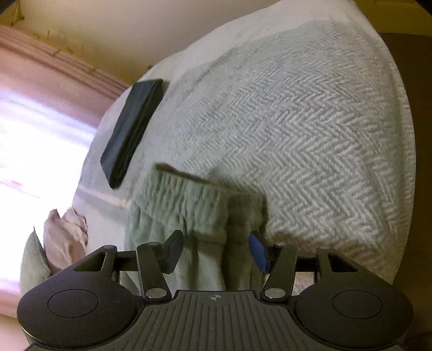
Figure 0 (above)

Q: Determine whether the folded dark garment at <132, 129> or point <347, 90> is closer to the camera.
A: Point <347, 90>.
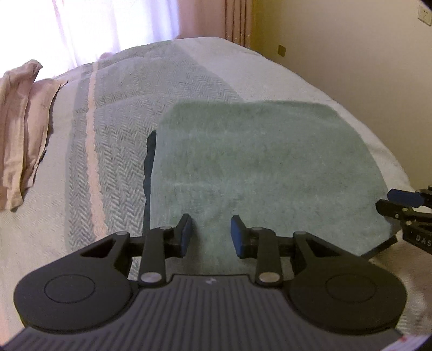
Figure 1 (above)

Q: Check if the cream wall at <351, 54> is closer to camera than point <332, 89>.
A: Yep.
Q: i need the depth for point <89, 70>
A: 58.2 centimetres.
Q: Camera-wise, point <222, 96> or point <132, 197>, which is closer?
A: Point <132, 197>.
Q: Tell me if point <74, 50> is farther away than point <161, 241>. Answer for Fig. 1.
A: Yep.
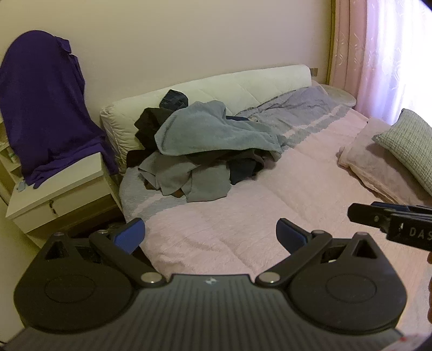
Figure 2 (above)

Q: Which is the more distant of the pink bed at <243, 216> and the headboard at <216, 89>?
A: The headboard.
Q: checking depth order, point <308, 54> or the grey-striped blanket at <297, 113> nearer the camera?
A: The grey-striped blanket at <297, 113>.
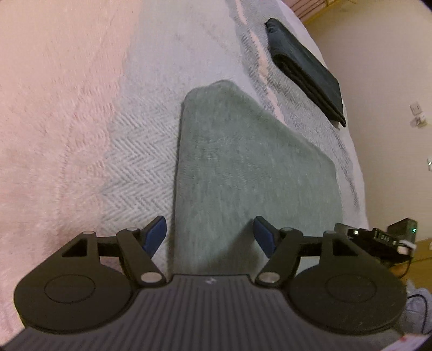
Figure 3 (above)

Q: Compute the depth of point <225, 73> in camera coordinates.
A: 25.4 centimetres.
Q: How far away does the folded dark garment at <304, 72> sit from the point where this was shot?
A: 37.4 centimetres.
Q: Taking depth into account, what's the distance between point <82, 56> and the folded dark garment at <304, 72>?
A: 42.5 centimetres.
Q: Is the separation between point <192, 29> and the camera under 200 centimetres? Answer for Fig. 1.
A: Yep.
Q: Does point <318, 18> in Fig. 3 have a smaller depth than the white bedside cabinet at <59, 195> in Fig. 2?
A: Nope.
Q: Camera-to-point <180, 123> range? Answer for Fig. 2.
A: 65.1 centimetres.
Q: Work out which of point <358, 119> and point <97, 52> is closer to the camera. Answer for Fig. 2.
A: Point <97, 52>.
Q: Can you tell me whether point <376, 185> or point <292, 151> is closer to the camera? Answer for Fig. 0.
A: Point <376, 185>.
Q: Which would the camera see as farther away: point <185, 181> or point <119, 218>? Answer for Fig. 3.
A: Point <185, 181>.
